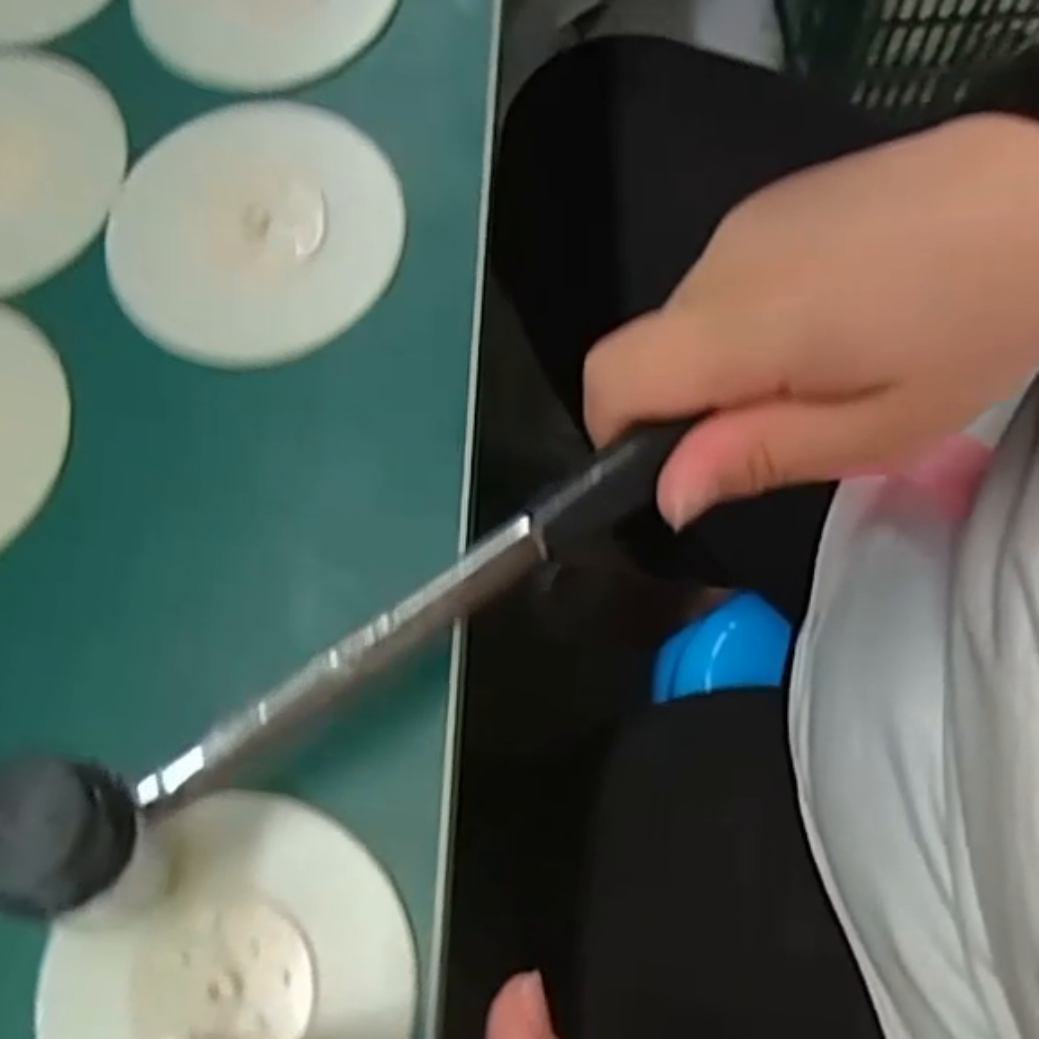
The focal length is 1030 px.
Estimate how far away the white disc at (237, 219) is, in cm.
30.4
